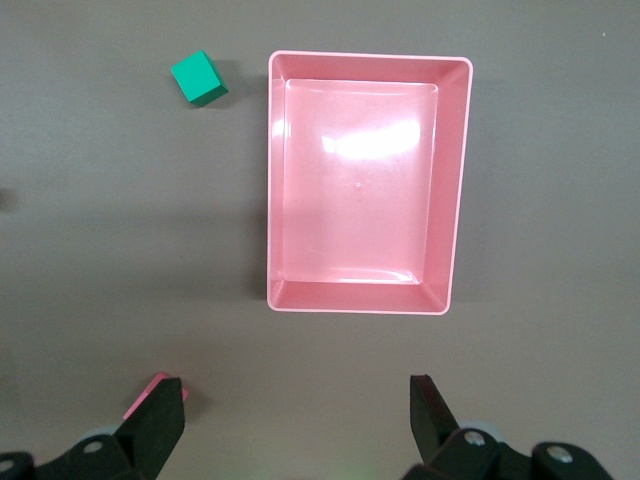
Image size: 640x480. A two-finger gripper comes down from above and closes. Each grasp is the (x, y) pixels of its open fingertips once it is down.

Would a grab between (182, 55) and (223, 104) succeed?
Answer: Yes

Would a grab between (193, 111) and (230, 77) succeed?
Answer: Yes

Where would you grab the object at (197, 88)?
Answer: [[180, 93], [225, 68]]

